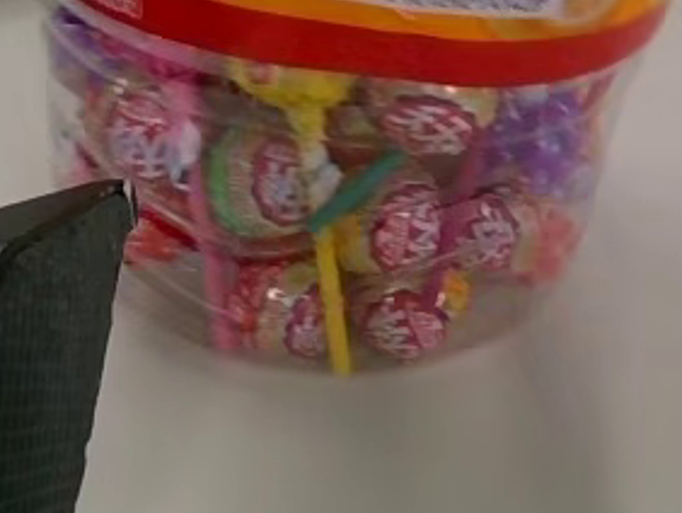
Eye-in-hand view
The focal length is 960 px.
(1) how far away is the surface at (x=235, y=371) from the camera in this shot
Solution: 21.2 centimetres, roughly.
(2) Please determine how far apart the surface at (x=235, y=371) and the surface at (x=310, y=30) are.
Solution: That's roughly 9.4 centimetres.
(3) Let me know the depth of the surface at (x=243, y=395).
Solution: 20.7 centimetres from the camera.
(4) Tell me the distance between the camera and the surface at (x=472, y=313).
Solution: Roughly 20.2 centimetres from the viewpoint.
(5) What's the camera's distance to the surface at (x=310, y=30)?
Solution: Maybe 14.1 centimetres.
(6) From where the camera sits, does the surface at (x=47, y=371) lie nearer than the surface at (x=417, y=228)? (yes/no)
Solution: yes
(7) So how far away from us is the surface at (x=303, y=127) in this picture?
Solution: 16.1 centimetres or so.
